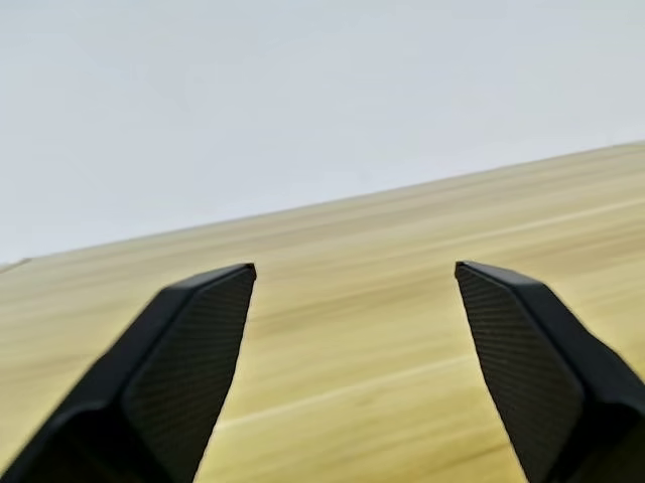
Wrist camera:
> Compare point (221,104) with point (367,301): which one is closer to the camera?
point (367,301)
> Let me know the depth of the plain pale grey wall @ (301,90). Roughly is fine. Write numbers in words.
forty-seven centimetres
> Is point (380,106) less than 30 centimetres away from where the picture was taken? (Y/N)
N
